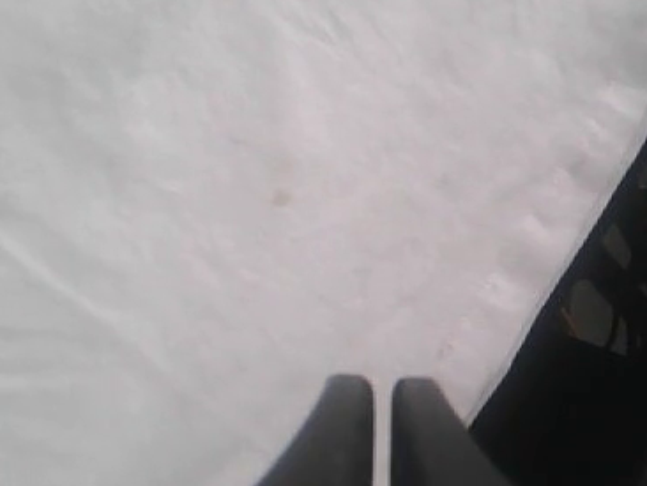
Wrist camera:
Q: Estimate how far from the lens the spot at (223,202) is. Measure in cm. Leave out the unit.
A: 25.2
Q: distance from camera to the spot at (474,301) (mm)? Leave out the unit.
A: 291
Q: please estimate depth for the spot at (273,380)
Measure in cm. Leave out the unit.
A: 25.5
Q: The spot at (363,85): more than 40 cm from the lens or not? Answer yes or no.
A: No.
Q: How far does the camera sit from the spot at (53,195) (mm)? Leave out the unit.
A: 232
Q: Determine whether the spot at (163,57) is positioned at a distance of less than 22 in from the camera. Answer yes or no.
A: Yes.
